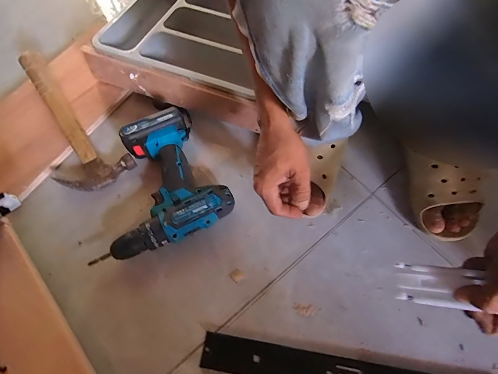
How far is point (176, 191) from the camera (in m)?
0.42
